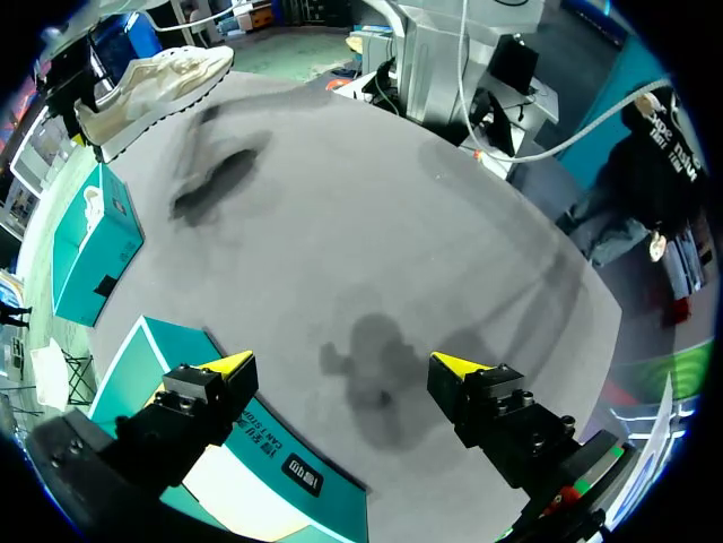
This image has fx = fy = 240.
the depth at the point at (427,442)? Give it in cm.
27.3
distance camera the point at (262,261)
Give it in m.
0.370
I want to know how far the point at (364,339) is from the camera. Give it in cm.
32.9
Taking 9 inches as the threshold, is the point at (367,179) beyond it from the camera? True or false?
true
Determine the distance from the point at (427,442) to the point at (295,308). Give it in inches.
11.3
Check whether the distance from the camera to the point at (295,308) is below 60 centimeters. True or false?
true
